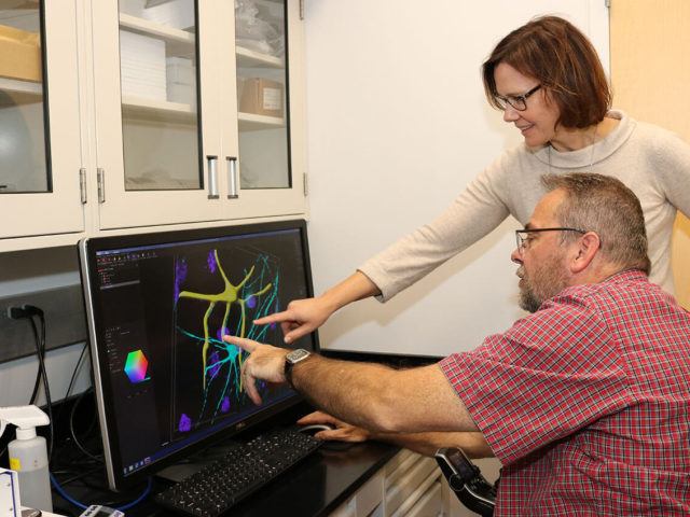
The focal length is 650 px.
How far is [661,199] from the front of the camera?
151cm

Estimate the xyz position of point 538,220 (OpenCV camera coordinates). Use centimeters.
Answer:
(37, -7, 124)

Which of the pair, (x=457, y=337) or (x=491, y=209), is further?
(x=457, y=337)

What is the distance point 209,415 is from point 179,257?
0.36 meters

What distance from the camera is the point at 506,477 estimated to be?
1.21 m

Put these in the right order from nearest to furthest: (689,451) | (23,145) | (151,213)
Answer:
(689,451), (23,145), (151,213)

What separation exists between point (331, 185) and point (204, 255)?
86cm

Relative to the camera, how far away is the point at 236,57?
1.87 m

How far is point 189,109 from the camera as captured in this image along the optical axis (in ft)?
5.63

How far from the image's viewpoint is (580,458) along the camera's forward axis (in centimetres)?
107

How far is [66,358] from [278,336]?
0.56m

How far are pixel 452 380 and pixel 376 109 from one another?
1.29m

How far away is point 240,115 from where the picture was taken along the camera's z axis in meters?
1.89

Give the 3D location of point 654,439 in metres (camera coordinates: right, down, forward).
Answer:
(0.48, 0.28, 1.01)

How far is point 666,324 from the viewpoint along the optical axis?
107 centimetres

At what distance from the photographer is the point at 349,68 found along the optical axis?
2160 millimetres

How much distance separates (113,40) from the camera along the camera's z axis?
4.74 feet

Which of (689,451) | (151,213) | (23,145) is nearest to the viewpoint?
(689,451)

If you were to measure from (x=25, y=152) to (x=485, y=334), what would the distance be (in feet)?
4.57

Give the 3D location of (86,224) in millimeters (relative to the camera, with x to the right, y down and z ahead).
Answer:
(-554, -73, 1400)

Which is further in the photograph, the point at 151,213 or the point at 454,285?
the point at 454,285

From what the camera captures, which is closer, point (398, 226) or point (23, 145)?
point (23, 145)

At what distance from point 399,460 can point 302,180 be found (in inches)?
39.5
